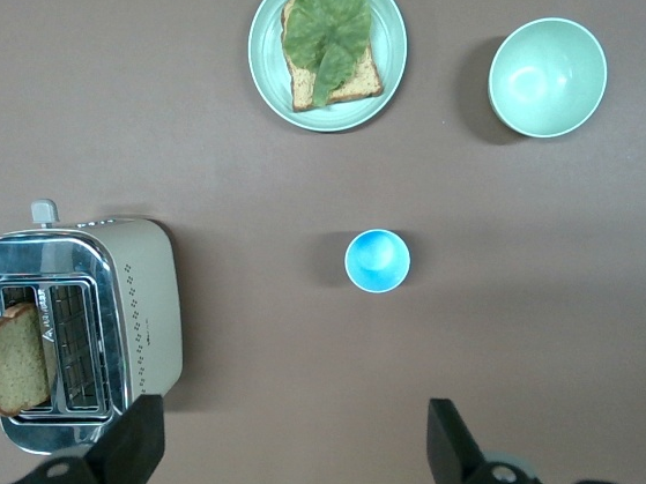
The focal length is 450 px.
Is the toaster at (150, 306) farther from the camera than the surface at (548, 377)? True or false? False.
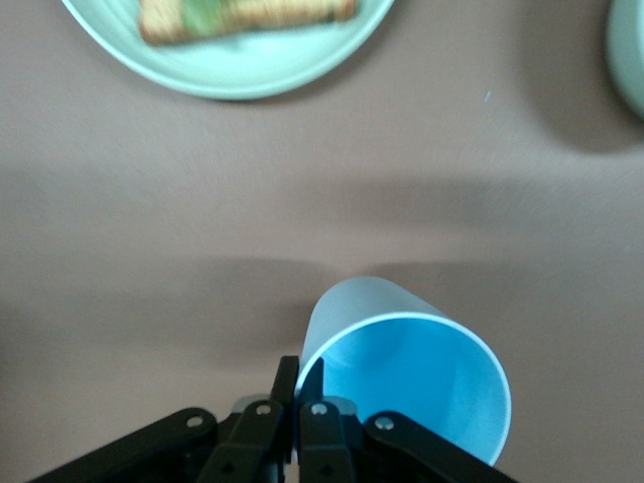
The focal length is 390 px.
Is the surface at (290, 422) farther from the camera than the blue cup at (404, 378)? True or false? False.
